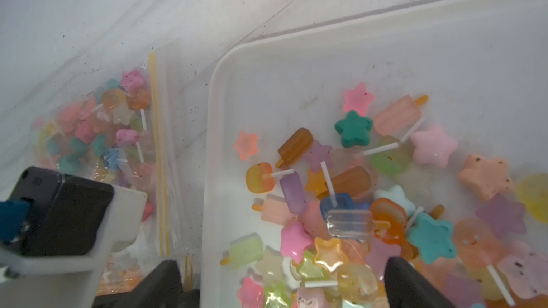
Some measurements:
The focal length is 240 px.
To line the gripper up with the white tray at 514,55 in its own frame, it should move 5.3 in right and 2.5 in up.
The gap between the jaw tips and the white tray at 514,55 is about 6.7 in.
